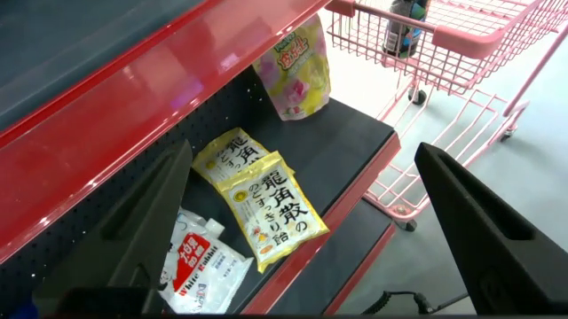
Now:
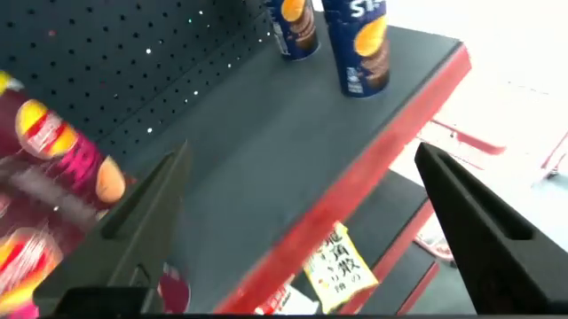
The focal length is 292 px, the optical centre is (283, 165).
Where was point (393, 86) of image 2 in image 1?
out of view
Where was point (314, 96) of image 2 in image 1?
out of view
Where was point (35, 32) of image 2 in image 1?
out of view
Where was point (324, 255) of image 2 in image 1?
[263, 201]
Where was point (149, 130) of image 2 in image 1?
out of view
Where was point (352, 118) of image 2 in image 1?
out of view
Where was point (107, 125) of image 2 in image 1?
out of view
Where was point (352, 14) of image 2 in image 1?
out of view
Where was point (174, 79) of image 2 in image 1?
out of view
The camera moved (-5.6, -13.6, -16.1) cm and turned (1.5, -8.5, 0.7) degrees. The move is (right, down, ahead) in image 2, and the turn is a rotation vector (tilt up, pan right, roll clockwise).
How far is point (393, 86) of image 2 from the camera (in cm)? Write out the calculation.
Same point in image 1: out of view, so can't triangulate
Depth by eye: about 40.6 cm
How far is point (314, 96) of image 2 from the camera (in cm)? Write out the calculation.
Same point in image 1: out of view, so can't triangulate
Depth by eye: about 45.2 cm
